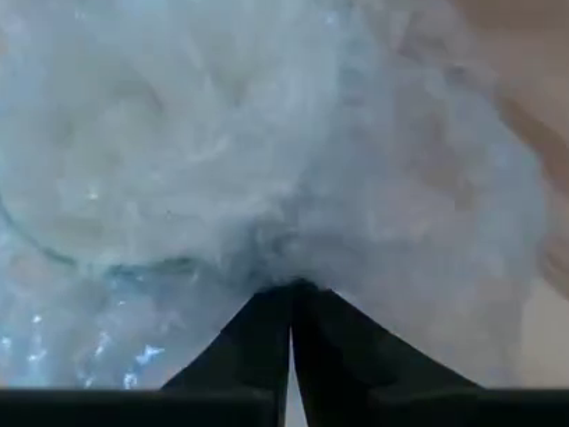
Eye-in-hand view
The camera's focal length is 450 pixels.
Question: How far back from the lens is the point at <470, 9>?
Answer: 9 inches

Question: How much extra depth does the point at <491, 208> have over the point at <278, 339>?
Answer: 5 inches

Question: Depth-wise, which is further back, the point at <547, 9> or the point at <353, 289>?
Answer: the point at <547, 9>

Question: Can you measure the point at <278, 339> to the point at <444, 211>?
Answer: 5 inches

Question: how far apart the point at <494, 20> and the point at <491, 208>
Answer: 4 inches

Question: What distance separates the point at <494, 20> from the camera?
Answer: 9 inches

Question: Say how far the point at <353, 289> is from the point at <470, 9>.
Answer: 6 inches

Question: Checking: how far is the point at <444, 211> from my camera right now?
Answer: 8 inches

